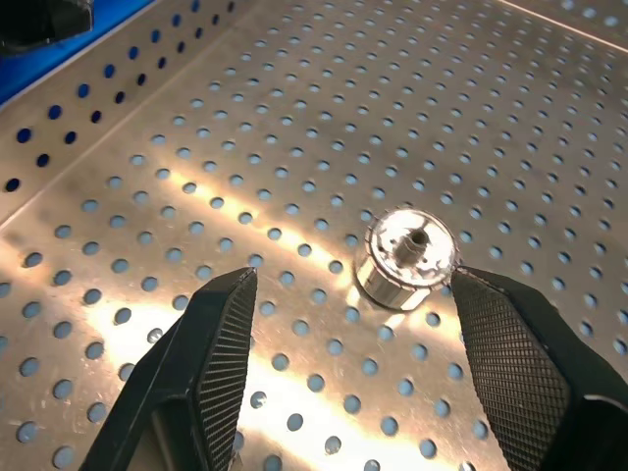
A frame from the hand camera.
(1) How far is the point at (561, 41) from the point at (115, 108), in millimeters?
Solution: 350 mm.
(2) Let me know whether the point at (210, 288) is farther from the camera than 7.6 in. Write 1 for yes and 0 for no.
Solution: 0
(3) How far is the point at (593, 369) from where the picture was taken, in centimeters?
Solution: 6.1 cm.
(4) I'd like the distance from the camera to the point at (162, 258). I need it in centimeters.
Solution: 19.3 cm.
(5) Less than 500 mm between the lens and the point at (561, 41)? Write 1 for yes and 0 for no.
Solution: 1
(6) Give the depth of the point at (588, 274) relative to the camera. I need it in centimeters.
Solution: 21.9 cm.
